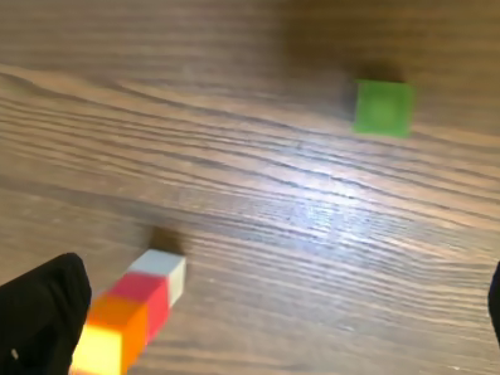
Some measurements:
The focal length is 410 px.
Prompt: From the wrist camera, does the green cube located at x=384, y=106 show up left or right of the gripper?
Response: From the hand's current position, the green cube located at x=384, y=106 is to the right.

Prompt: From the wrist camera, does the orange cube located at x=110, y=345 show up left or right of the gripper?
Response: From the hand's current position, the orange cube located at x=110, y=345 is to the left.

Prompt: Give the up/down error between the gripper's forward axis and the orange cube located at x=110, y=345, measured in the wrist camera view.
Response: For the arm to point straight at the orange cube located at x=110, y=345, its up/down shift in the gripper's own frame is 0.096 meters down.

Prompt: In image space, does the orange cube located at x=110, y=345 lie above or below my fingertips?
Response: The orange cube located at x=110, y=345 appears below the fingertips in the 2D image.

